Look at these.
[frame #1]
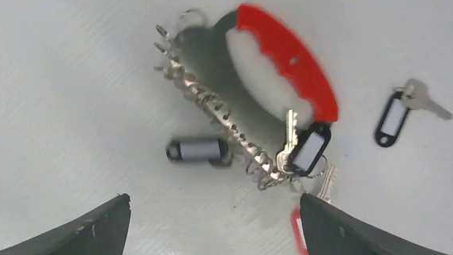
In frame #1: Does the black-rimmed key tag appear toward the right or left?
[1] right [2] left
[1]
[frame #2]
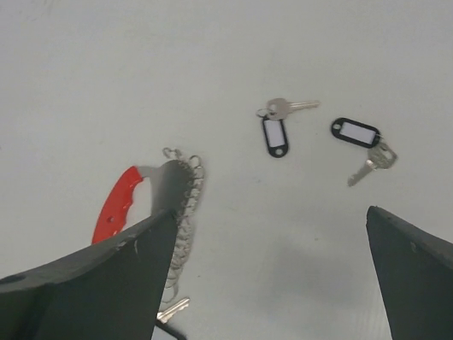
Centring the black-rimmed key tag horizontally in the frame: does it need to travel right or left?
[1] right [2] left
[2]
